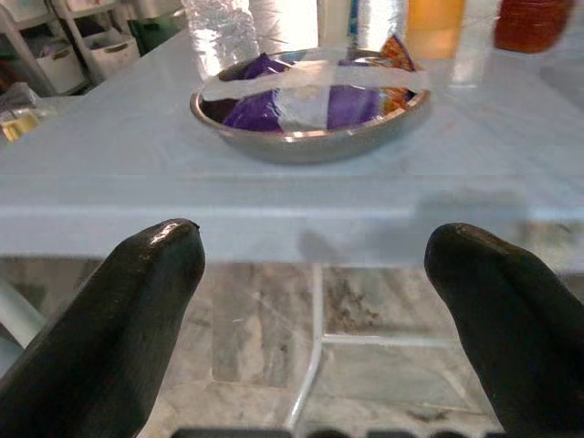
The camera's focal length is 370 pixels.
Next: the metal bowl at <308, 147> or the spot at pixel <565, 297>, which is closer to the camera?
The spot at pixel <565, 297>.
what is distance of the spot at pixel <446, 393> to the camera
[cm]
About 78.8 centimetres.
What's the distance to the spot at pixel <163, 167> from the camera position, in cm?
About 24.4 centimetres.
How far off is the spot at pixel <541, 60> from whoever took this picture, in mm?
About 330 millimetres.
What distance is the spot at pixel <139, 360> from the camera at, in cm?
About 6.5 centimetres.
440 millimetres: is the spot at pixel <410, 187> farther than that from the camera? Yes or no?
No.
